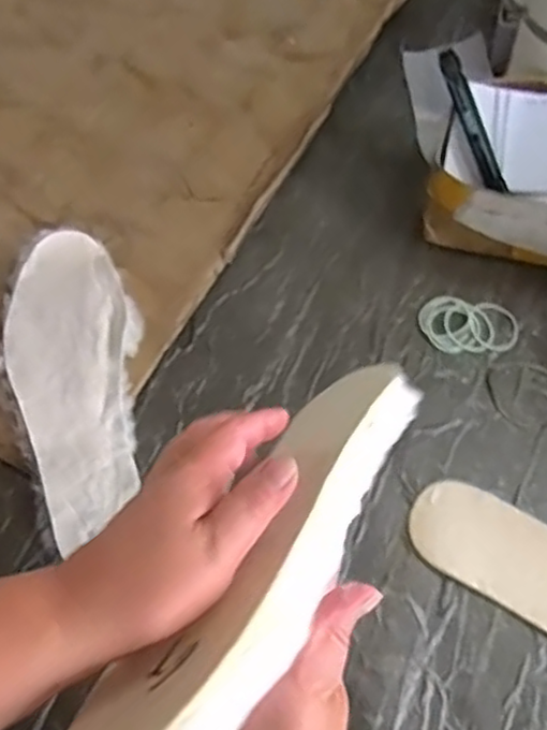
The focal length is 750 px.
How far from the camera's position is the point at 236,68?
0.732 meters

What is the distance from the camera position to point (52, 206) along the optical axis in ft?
2.204

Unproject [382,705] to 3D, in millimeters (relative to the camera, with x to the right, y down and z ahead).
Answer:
(70, 219, 484)

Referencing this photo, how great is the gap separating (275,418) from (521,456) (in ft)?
0.844

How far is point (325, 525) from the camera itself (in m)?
0.348

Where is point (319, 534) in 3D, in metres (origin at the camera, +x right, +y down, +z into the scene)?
(0.021, 0.077, 0.343)

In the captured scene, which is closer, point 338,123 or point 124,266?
point 124,266

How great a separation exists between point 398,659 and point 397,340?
0.245 m

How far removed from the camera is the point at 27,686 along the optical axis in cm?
30.6

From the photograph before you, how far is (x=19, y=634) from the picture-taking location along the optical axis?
0.307 meters

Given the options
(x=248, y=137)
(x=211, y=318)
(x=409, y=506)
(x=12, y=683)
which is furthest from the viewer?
(x=248, y=137)

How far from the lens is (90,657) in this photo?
12.17 inches

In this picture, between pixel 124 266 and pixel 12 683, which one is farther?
pixel 124 266

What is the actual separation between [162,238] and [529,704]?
0.452m

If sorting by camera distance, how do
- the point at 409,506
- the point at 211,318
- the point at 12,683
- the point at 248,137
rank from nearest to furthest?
1. the point at 12,683
2. the point at 409,506
3. the point at 211,318
4. the point at 248,137

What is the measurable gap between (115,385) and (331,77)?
36.8 centimetres

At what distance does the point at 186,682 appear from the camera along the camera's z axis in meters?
0.302

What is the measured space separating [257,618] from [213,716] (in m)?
0.040

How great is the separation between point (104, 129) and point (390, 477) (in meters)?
0.422

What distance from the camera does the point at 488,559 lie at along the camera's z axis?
52.3cm

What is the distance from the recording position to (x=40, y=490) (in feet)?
1.760

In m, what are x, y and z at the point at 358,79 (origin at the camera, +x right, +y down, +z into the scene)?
(0.086, -0.287, 0.754)

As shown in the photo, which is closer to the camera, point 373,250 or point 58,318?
point 58,318
